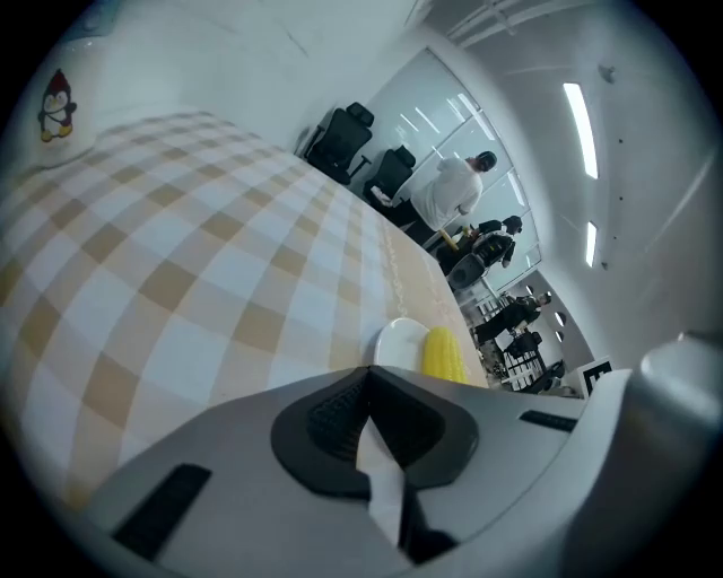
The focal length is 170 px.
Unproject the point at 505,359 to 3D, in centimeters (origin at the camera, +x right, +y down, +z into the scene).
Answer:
(335.9, 175.1, 319.4)

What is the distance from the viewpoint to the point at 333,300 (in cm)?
16.4

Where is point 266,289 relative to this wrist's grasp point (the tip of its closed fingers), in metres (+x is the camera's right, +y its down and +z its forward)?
(-0.084, -0.051, 0.013)

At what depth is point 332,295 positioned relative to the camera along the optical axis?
16.8 cm

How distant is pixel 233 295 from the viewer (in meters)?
0.10

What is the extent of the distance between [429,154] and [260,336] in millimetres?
2831

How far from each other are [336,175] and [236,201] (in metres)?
1.77

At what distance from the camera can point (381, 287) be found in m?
0.23

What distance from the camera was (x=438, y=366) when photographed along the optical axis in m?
0.17

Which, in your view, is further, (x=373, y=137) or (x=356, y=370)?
(x=373, y=137)

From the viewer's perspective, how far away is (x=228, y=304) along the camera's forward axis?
0.10m

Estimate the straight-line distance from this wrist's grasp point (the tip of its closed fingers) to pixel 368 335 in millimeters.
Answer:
58

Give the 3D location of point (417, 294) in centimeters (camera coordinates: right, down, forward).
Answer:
(9.7, 1.5, 30.4)

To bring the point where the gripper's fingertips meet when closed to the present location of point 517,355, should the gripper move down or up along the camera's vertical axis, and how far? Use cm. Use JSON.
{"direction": "down", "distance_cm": 155.3}

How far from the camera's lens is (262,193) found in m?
0.18

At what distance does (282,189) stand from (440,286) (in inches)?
16.13

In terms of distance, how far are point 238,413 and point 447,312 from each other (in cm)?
39.6

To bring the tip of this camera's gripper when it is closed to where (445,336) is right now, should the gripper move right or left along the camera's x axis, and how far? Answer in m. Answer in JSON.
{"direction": "right", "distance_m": 0.094}

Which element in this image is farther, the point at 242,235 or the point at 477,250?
the point at 477,250

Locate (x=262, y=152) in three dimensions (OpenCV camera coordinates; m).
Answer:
(-0.187, -0.246, 0.240)

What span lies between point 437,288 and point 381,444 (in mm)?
368

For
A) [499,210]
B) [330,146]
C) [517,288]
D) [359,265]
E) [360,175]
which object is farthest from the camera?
[517,288]

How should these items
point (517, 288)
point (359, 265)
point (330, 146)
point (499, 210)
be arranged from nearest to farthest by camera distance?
1. point (359, 265)
2. point (330, 146)
3. point (499, 210)
4. point (517, 288)

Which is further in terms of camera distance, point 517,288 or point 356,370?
point 517,288

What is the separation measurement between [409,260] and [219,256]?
13.67 inches

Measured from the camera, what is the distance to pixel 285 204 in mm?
199

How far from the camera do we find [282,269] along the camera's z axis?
144mm
